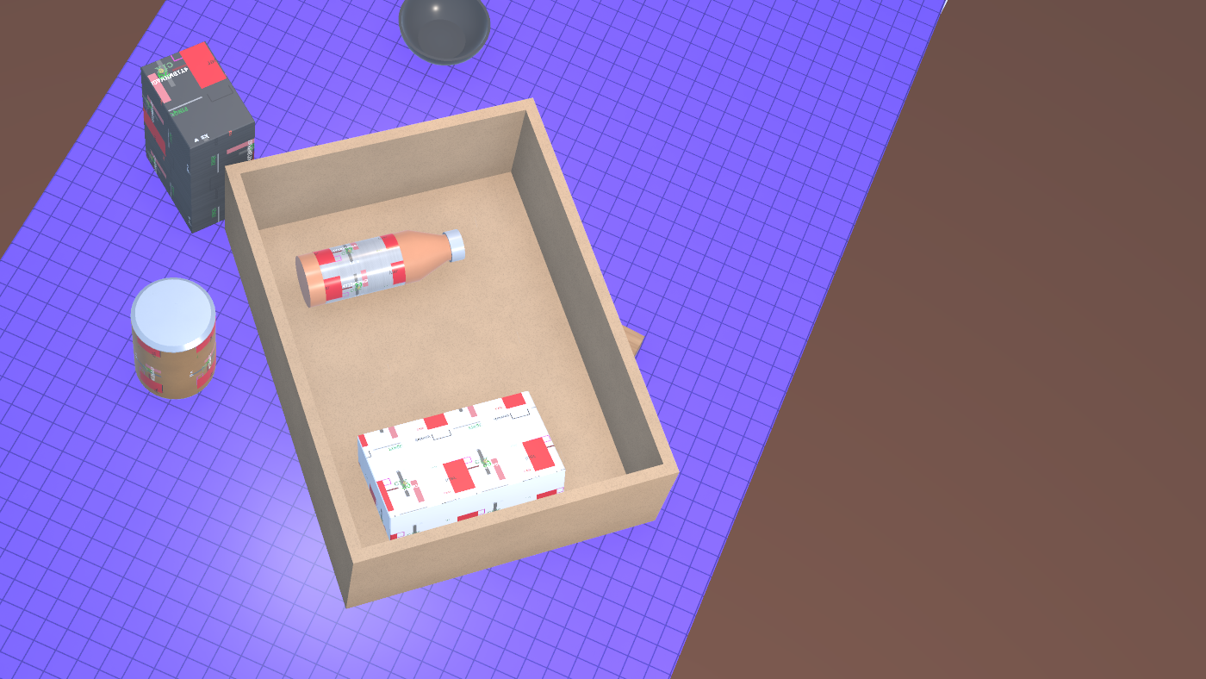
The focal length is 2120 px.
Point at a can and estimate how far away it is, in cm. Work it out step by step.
Pixel: (174, 338)
Edge pixels: (133, 338), (215, 338)
Size in the image = 215 - 133 = 82 px
True size ≈ 7.2 cm
Distance from the camera = focal length * true size / size in the image = 2120 * 7.2 / 82 = 186.1 cm
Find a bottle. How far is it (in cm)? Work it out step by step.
Pixel: (374, 264)
Edge pixels: (298, 282), (463, 243)
Size in the image = sqrt((463 - 298)^2 + (282 - 243)^2) = 170 px
True size ≈ 16.2 cm
Distance from the camera = focal length * true size / size in the image = 2120 * 16.2 / 170 = 202.0 cm
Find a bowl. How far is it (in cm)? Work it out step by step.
Pixel: (444, 29)
Edge pixels: (400, 32), (488, 32)
Size in the image = 488 - 400 = 88 px
True size ≈ 8.9 cm
Distance from the camera = focal length * true size / size in the image = 2120 * 8.9 / 88 = 214.4 cm
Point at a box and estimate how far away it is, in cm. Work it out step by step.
Pixel: (460, 464)
Edge pixels: (369, 489), (550, 438)
Size in the image = sqrt((550 - 369)^2 + (489 - 438)^2) = 188 px
True size ≈ 17.2 cm
Distance from the camera = focal length * true size / size in the image = 2120 * 17.2 / 188 = 194.0 cm
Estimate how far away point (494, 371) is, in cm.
202.1
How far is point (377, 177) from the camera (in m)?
2.035
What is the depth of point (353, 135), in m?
2.113
